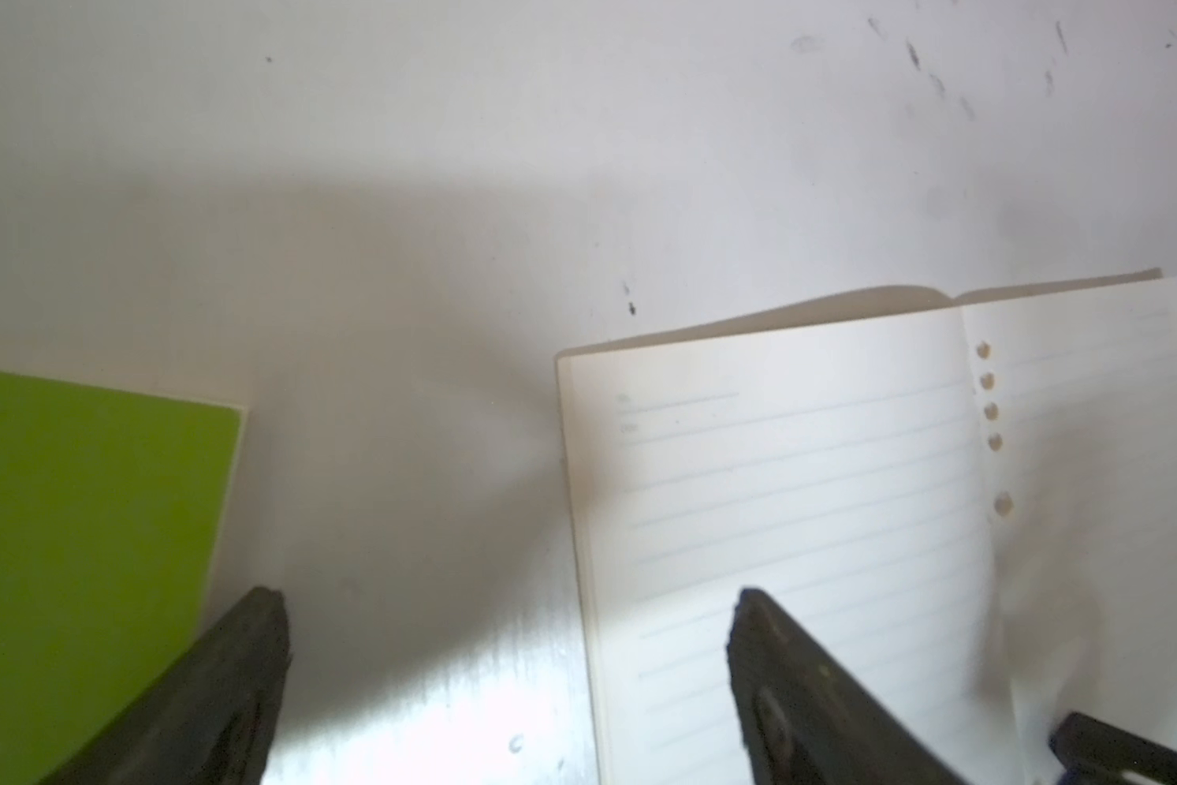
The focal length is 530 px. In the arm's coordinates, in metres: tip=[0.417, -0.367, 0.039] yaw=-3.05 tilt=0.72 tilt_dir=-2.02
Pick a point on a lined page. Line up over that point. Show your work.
Lined page: pixel (776, 461)
Going straight down, the gripper lands at: (475, 581)
Offset right in the picture ≈ 0.084 m
Offset up in the picture ≈ 0.019 m
Picture right, in the arm's axes = (cos(yaw), sin(yaw)) = (cos(-3.05), sin(-3.05)) = (-0.996, -0.091)
Picture up, in the arm's axes = (-sin(yaw), cos(yaw)) = (0.091, -0.996)
Move = offset right × picture right + offset up × picture up = 0.084 × (-0.996, -0.091) + 0.019 × (0.091, -0.996) = (-0.082, -0.027) m
Goal = tip + move = (0.417, -0.367) + (-0.082, -0.027) = (0.335, -0.394) m
Length of the move = √((-0.082)² + (-0.027)²) = 0.086 m
Lined up already (within 0.02 m)? 0.086 ≥ 0.02, so no
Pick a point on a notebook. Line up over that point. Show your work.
Notebook: pixel (940, 473)
Going straight down, the gripper lands at: (475, 581)
Offset right in the picture ≈ 0.151 m
Offset up in the picture ≈ 0.012 m
Picture right, in the arm's axes = (cos(yaw), sin(yaw)) = (cos(-3.05), sin(-3.05)) = (-0.996, -0.091)
Picture up, in the arm's axes = (-sin(yaw), cos(yaw)) = (0.091, -0.996)
Move = offset right × picture right + offset up × picture up = 0.151 × (-0.996, -0.091) + 0.012 × (0.091, -0.996) = (-0.149, -0.026) m
Goal = tip + move = (0.417, -0.367) + (-0.149, -0.026) = (0.268, -0.393) m
Length of the move = √((-0.149)² + (-0.026)²) = 0.151 m
Lined up already (within 0.02 m)? 0.151 ≥ 0.02, so no
